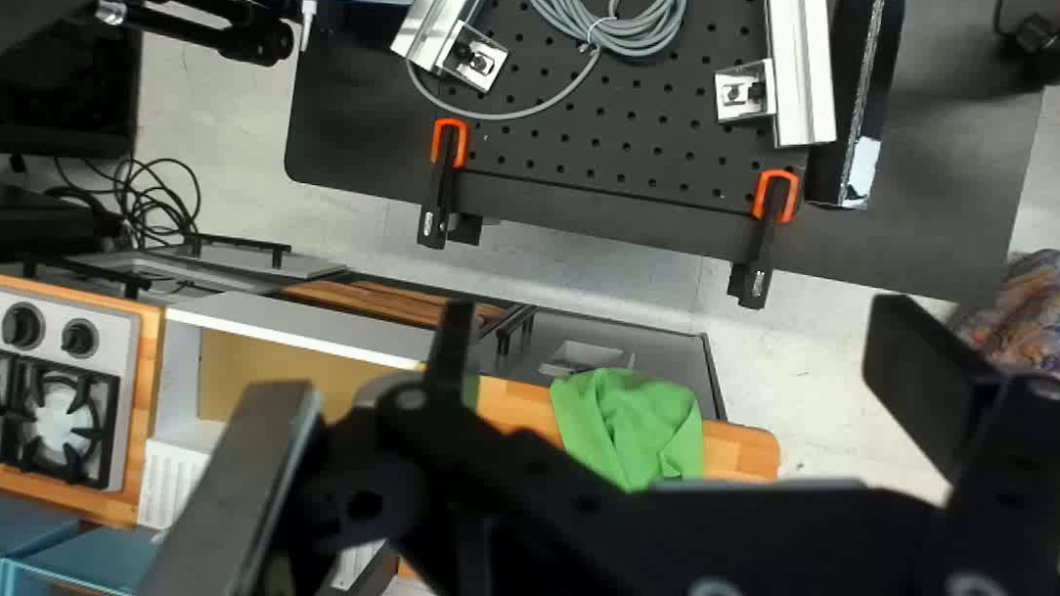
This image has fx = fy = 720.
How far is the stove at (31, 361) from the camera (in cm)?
90.0
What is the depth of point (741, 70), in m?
0.552
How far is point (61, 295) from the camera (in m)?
0.855
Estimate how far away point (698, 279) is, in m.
1.273
